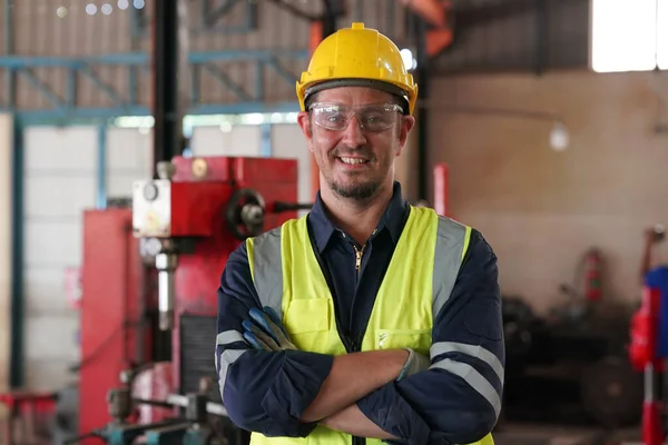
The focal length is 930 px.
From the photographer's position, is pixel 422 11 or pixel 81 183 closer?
pixel 422 11

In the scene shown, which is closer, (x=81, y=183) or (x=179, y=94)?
(x=179, y=94)

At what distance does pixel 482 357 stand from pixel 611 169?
30.8 feet

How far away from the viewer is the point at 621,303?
34.2 feet

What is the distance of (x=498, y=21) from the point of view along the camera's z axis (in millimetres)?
11305

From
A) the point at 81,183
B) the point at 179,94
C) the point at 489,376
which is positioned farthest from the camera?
the point at 81,183

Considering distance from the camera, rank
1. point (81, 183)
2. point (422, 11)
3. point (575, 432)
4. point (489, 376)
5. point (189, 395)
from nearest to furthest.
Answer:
point (489, 376) < point (189, 395) < point (575, 432) < point (422, 11) < point (81, 183)

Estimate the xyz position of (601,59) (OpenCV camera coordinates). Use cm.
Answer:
(312, -190, 1079)

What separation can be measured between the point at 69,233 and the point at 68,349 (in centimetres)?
146

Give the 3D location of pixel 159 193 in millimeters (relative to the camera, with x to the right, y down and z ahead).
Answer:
(-688, -117, 3658)

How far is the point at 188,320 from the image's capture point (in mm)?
3896

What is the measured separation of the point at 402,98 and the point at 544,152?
924 centimetres

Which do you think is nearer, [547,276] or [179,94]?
[179,94]

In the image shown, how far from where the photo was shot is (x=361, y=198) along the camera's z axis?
6.45 feet

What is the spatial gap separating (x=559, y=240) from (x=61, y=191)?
6145 mm

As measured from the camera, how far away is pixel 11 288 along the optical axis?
11.5 metres

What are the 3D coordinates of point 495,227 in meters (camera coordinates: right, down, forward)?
(1.93, 0.06, 11.05)

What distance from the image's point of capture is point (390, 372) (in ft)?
5.90

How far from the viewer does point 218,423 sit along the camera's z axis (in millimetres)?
3504

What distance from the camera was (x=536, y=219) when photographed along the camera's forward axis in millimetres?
10938

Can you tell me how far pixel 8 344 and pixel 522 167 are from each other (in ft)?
21.8

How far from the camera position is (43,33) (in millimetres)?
12109

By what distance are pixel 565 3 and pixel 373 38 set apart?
950 cm
